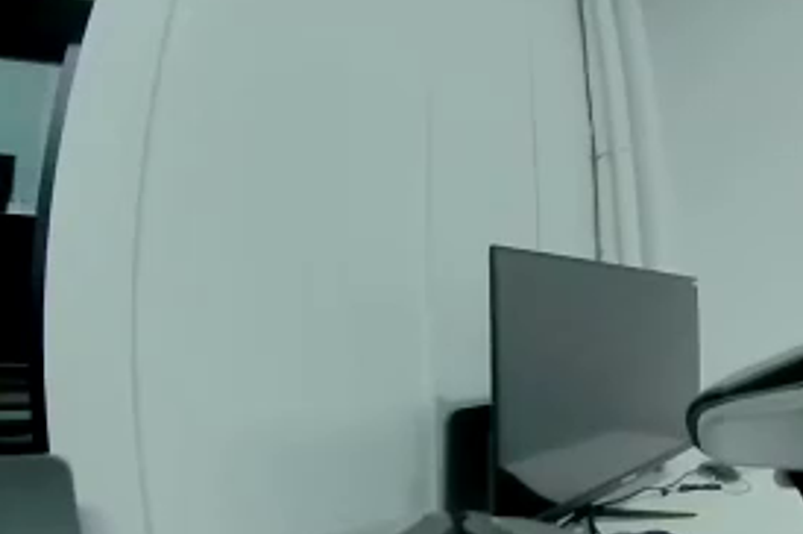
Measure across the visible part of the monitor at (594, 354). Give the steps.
Actual size ≈ 36.1 cm
Edge pixels: (594, 262), (594, 497)
Size in pixels = 497 - 262 = 235 px
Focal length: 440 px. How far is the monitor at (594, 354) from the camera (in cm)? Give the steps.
Distance = focal length * actual size / size in pixels = 440 * 36.1 / 235 = 67.6 cm
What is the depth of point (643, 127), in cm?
115.5
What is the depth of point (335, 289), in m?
0.614
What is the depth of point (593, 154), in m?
1.097
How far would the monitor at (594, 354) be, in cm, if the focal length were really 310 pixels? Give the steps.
Distance = focal length * actual size / size in pixels = 310 * 36.1 / 235 = 47.6 cm
